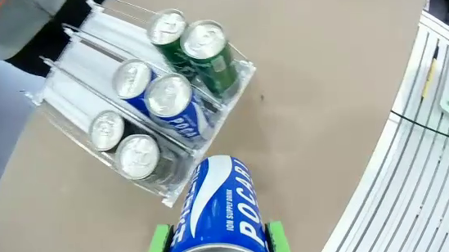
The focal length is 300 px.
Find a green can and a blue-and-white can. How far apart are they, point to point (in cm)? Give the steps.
Green can: pixel (205, 45), depth: about 31.9 cm
Blue-and-white can: pixel (171, 99), depth: about 31.2 cm
Difference across the image: about 7.3 cm
Depth difference = 31.9 - 31.2 = 0.7 cm
Distance = sqrt(difference across the image^2 + depth difference^2) = sqrt(7.3^2 + 0.7^2) = 7.3 cm
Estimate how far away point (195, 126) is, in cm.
36.5
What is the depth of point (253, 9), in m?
0.478
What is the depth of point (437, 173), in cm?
48.6
